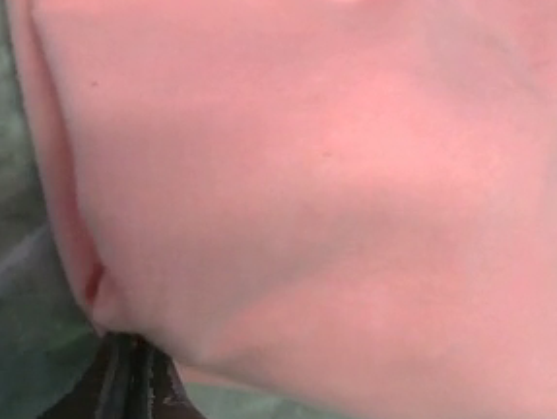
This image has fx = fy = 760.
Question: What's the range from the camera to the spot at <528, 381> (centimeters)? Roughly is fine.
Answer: approx. 16 cm

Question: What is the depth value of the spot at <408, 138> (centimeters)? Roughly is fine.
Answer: approx. 14 cm

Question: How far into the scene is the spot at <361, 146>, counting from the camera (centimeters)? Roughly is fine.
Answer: approx. 14 cm

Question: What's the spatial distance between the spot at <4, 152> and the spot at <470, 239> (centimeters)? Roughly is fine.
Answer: approx. 9 cm

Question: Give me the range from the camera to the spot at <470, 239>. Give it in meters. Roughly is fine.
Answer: approx. 0.15 m

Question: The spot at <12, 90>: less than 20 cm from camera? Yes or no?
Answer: yes

